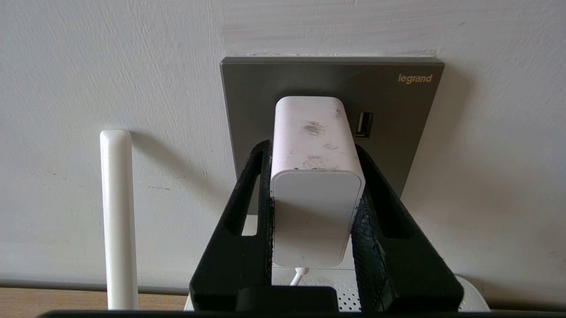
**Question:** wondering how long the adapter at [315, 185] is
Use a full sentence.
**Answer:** The longest side of the adapter at [315, 185] is approximately 7 centimetres.

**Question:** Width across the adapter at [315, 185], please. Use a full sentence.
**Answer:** A grasp on the adapter at [315, 185] requires a jaw opening of about 3 centimetres.

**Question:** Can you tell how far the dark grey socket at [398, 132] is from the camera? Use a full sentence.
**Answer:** The dark grey socket at [398, 132] sits 13 centimetres from the camera.

